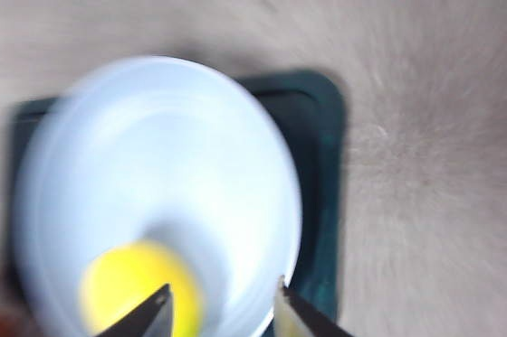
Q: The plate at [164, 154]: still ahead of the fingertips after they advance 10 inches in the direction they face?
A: No.
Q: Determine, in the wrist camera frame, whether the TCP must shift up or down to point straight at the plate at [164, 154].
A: Up.
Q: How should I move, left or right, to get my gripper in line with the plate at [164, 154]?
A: Left.
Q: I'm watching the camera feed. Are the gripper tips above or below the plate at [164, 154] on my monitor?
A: Below.
